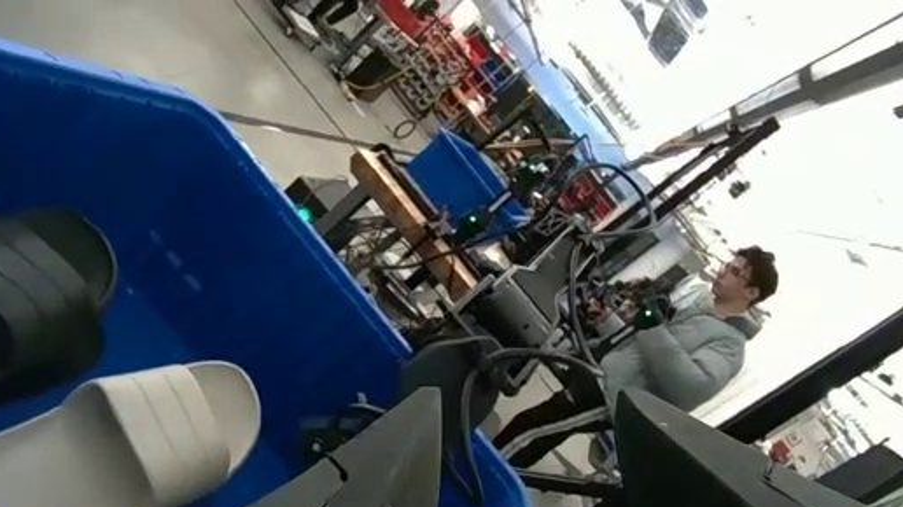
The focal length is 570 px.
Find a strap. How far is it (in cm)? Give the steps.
Pixel: (156, 399)
Opposite edges: (131, 375), (202, 493)
Span in the image = sqrt((202 - 131)**2 + (493 - 375)**2) = 138 px
Actual span ~ 9.7 cm
Distance = focal length * actual span / span in the image = 570 * 9.7 / 138 = 40.1 cm
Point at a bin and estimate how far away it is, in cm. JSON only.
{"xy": [55, 131], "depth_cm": 46.3}
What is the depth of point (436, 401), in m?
0.099
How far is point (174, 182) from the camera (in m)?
0.596
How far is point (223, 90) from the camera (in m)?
3.290
